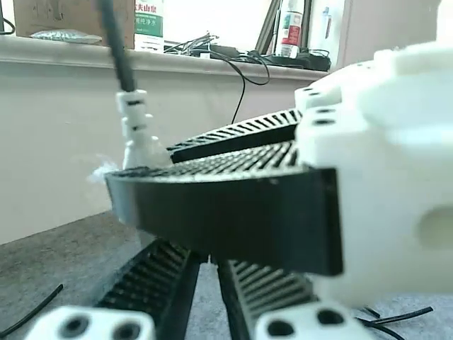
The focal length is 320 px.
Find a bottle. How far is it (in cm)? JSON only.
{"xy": [294, 24], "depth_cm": 73.4}
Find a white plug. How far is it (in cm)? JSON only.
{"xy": [144, 151], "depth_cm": 10.8}
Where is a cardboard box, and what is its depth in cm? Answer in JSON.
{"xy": [35, 15], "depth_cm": 37.1}
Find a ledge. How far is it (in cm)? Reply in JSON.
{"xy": [18, 49], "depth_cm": 34.8}
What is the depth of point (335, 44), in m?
0.886
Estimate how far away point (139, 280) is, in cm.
8.7
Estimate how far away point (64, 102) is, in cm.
43.8
